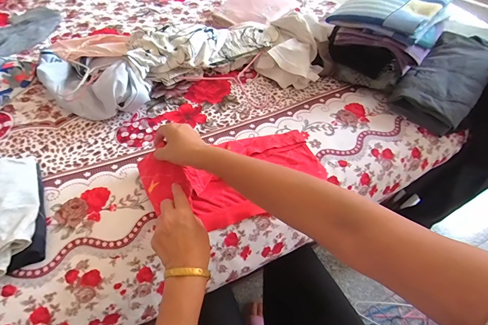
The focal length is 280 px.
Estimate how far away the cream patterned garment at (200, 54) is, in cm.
69.9
